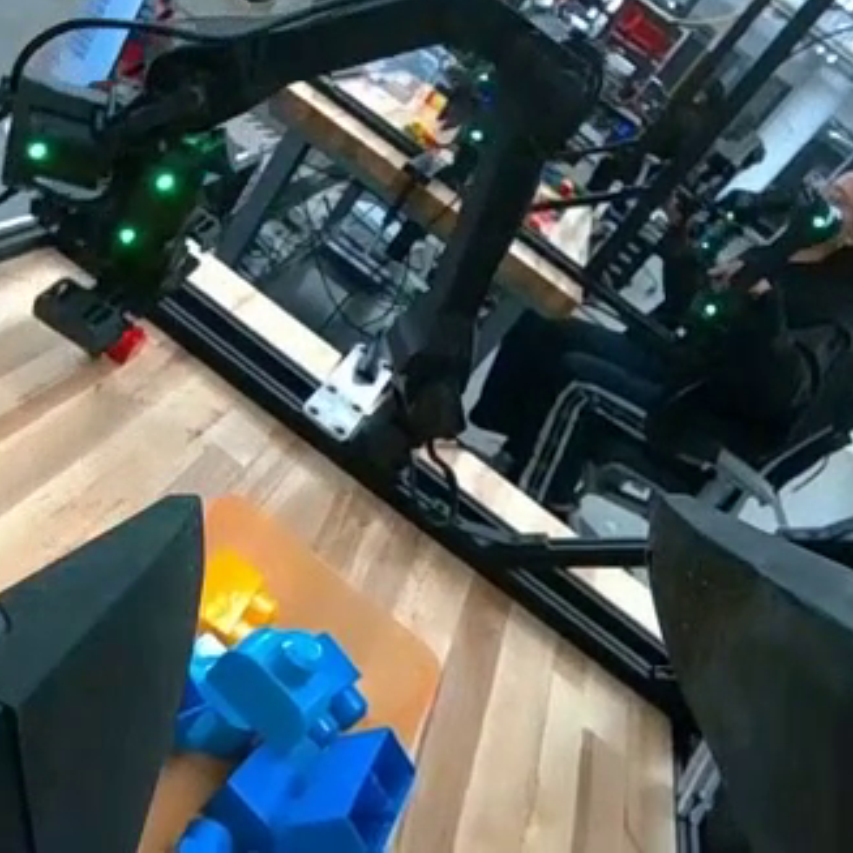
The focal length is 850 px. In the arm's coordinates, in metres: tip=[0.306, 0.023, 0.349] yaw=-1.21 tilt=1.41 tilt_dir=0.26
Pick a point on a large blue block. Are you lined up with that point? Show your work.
Large blue block: at (280, 687)
Spot straight below the gripper: below the picture
Offset right in the picture ≈ 0.113 m
Offset up in the picture ≈ 0.229 m
Picture right, in the arm's axes = (cos(yaw), sin(yaw)) = (cos(-1.21), sin(-1.21)) = (0.353, -0.936)
Picture up, in the arm's axes = (-sin(yaw), cos(yaw)) = (0.936, 0.353)
Move = offset right · picture right + offset up · picture up = 0.113 · (0.353, -0.936) + 0.229 · (0.936, 0.353) = (0.254, -0.025) m
Target = tip + move = (0.306, 0.023) + (0.254, -0.025) = (0.560, -0.002) m
Distance to move = √(0.254² + (-0.025)²) = 0.255 m
Lined up (within 0.02 m)? 0.255 ≥ 0.02, so no
